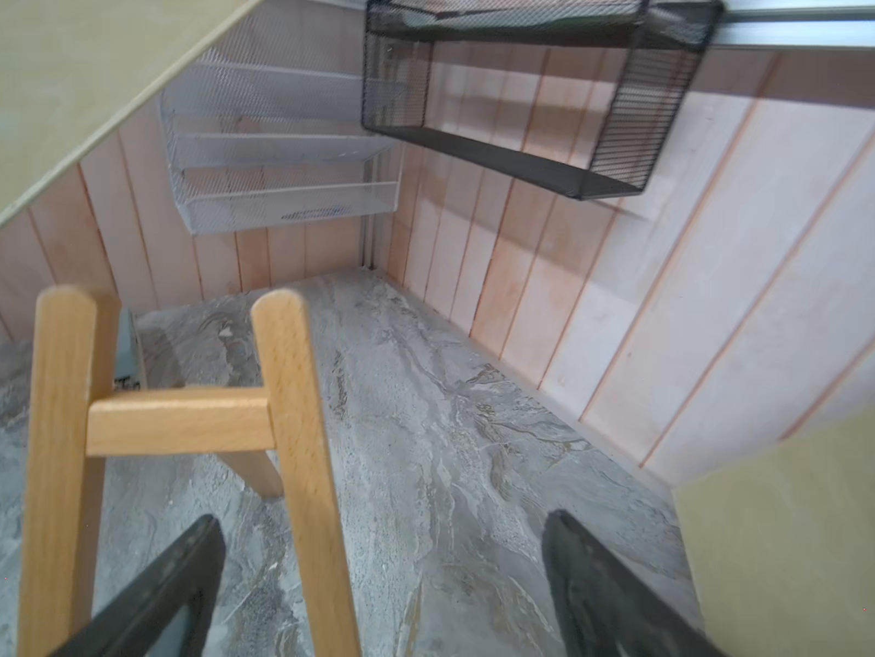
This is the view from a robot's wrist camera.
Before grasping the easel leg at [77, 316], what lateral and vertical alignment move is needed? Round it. left: 10 centimetres / up: 4 centimetres
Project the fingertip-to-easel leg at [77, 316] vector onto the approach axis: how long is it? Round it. approx. 5 centimetres
